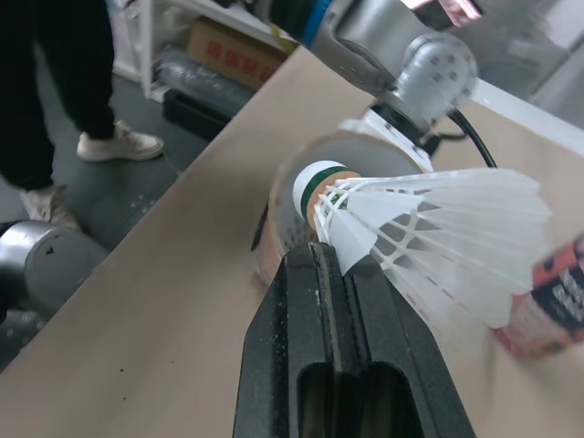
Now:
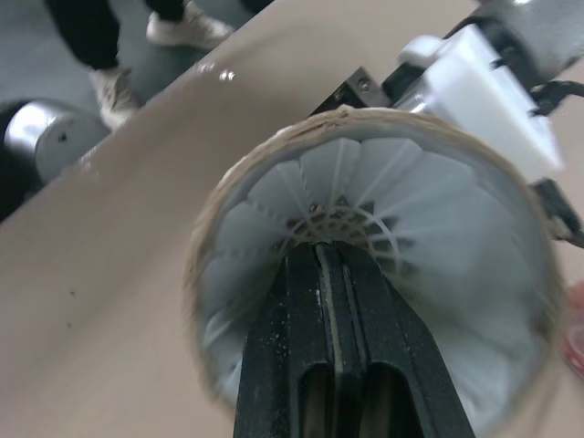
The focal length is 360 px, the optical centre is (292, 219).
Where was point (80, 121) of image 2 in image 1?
[64, 234]
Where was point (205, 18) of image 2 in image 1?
[134, 133]
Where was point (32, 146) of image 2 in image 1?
[21, 262]
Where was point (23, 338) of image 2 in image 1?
[94, 407]
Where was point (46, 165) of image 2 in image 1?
[35, 277]
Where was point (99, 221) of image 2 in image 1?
[136, 302]
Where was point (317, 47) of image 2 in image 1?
[271, 150]
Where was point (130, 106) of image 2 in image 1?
[68, 220]
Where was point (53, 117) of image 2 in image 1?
[40, 234]
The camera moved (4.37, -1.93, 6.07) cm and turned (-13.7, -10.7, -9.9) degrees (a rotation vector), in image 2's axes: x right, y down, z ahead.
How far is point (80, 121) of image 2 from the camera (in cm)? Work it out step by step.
In image 1: (64, 234)
Lens distortion: small
With the camera's turn undone = (64, 234) rotated by (13.7, 10.7, 9.9) degrees = (152, 118)
Parallax in x = 152 - 80 = 72 px
Pixels from centre = 152 - 292 = -140 px
Depth = (focal length * move right - pixels from centre * move ahead) / parallax = (360 * 4.37 - (-140) * 6.07) / 72 = (1573.2 - (-849.8)) / 72 = 2423 / 72 = 33.7 cm
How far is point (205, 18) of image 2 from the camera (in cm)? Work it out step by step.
In image 1: (134, 133)
Lens distortion: small
With the camera's turn undone = (134, 133) rotated by (13.7, 10.7, 9.9) degrees = (223, 21)
Parallax in x = 223 - 205 = 18 px
Pixels from centre = 223 - 292 = -69 px
Depth = (focal length * move right - pixels from centre * move ahead) / parallax = (360 * 4.37 - (-69) * 6.07) / 18 = (1573.2 - (-418.83)) / 18 = 1992.03 / 18 = 110.7 cm
